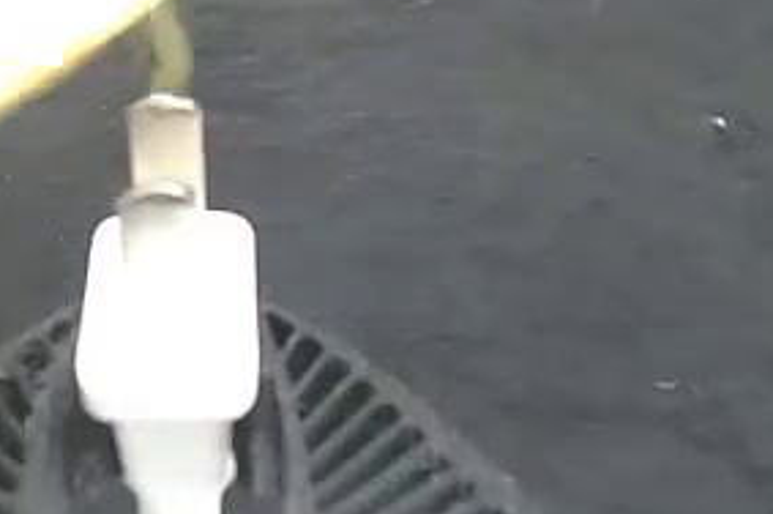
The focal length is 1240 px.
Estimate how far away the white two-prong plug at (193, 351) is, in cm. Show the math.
True size ≈ 1.7 cm
Opposite edges: (76, 335), (260, 361)
Size in pixels = √((260 − 76)² + (361 − 335)²) = 186 px
Distance from the camera = focal length × true size ÷ size in pixels = 1240 × 1.7 ÷ 186 = 11.3 cm
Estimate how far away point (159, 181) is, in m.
0.11
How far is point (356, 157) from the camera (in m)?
0.20
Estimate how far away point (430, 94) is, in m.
0.20
